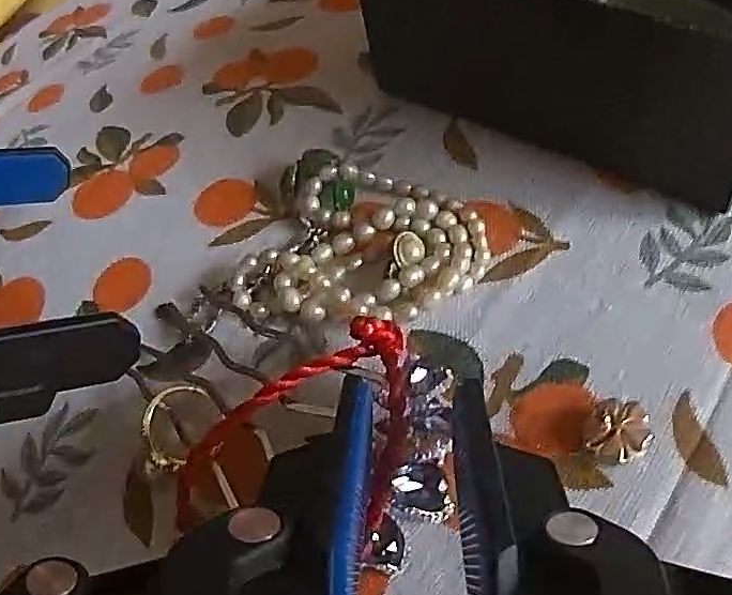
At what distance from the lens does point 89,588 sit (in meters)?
0.072

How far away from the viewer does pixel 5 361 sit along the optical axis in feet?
0.392

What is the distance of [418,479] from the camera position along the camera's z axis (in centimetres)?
13.4

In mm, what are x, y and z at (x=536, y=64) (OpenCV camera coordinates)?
(47, -64, 169)

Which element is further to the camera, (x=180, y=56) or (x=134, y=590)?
(x=180, y=56)

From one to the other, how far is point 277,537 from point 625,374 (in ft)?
0.323

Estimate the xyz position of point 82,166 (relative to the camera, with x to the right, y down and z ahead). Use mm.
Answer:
(-110, -48, 236)

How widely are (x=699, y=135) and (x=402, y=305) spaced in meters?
0.088

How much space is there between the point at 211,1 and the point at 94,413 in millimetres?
225

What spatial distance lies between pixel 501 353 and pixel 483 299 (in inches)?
0.67

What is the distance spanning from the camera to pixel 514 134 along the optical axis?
0.196m

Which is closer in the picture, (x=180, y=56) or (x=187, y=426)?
(x=187, y=426)

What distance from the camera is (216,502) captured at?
0.144 m

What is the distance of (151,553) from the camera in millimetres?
140

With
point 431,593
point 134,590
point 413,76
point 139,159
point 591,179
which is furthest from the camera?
point 139,159

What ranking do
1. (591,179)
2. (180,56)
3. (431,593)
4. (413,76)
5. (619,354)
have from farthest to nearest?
(180,56) → (413,76) → (591,179) → (619,354) → (431,593)

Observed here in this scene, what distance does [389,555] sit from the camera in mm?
127

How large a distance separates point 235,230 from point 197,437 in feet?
0.224

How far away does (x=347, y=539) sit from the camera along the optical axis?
0.079 metres

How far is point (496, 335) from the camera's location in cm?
15.9

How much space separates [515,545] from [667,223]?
0.405ft

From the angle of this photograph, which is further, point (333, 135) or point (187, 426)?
point (333, 135)

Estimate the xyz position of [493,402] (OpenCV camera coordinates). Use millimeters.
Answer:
(29, 24, 148)
